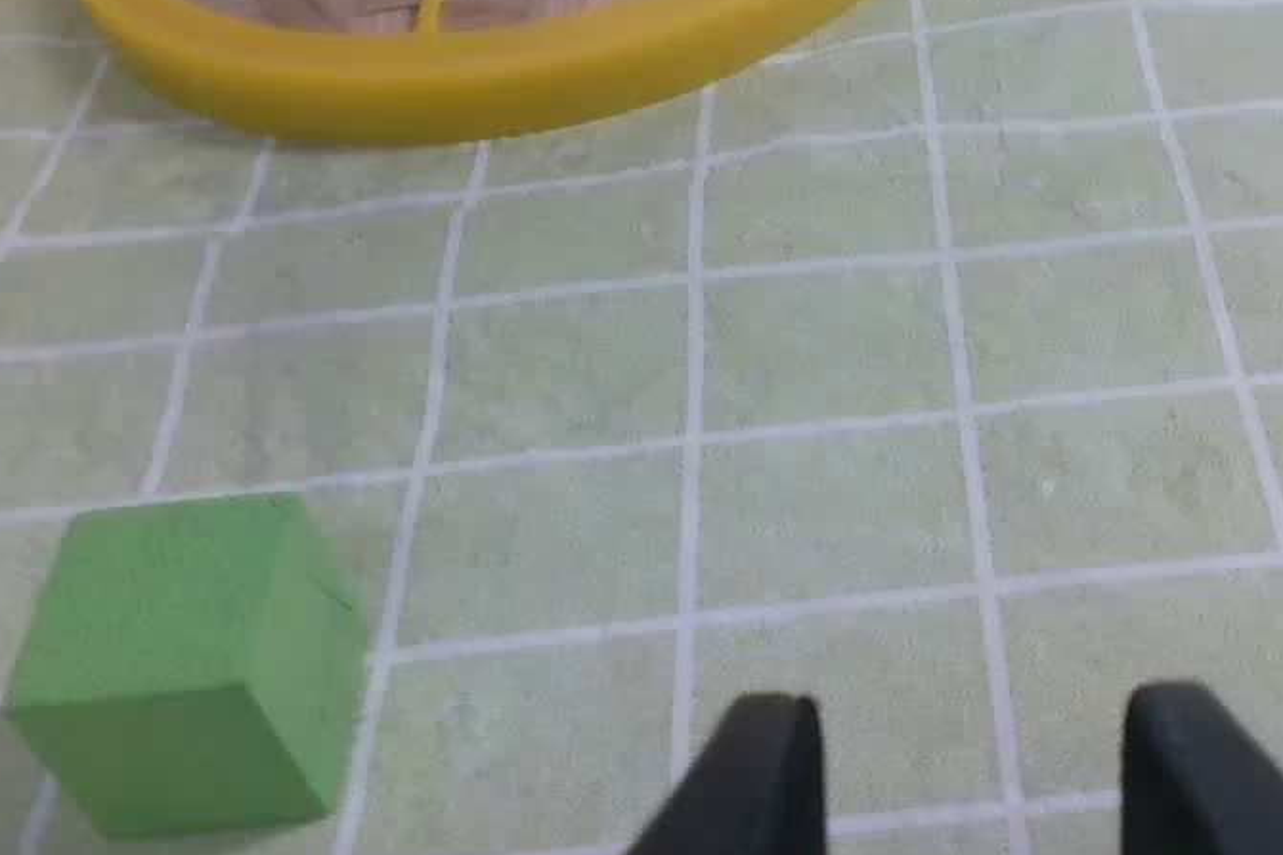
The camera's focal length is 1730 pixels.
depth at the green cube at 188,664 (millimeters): 235
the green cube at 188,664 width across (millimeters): 52
